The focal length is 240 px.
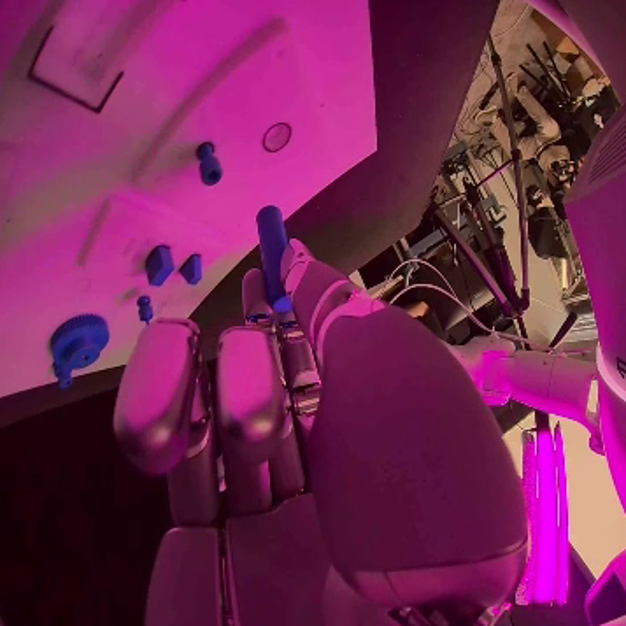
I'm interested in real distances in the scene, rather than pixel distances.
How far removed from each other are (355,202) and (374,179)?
0.042 metres

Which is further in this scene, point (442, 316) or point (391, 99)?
point (442, 316)

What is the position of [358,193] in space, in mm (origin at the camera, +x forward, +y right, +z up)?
(312, 60, 135)

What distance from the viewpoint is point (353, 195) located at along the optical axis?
0.306 metres

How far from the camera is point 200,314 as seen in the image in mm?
336

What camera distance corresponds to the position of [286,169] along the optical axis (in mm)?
194

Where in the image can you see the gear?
(78, 346)

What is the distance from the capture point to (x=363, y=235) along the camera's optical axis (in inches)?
18.52

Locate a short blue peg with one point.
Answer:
(272,256)

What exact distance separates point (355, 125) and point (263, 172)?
9.0 cm

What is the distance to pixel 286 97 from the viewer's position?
0.134 metres

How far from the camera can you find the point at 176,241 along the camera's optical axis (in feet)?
0.591

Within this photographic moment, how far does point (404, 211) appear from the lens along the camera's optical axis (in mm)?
467

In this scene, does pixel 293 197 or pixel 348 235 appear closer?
pixel 293 197

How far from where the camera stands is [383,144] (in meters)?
0.236

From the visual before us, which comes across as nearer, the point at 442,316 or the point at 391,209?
the point at 391,209

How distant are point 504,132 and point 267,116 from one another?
2.628m

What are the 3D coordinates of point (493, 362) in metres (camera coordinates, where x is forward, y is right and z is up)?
(0.367, 0.352, -0.069)

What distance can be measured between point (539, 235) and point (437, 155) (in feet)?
8.701
